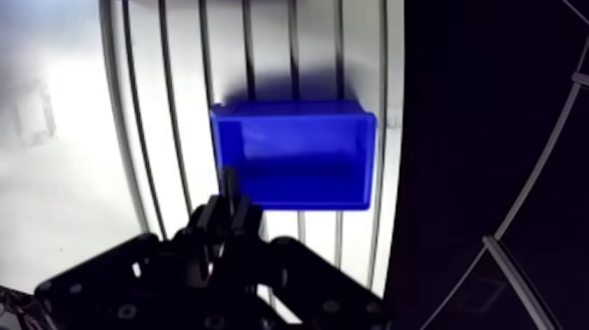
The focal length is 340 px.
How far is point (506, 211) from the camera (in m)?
1.48
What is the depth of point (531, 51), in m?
1.13
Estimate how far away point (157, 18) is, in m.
0.34
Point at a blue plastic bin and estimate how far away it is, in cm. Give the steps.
Position in the image: (295, 146)
Endpoints: (216, 155), (373, 155)
Span in pixels = 373 − 216 = 157 px
Actual span ≈ 17.0 cm
Depth = focal length × actual span / span in pixels = 340 × 17.0 / 157 = 36.8 cm
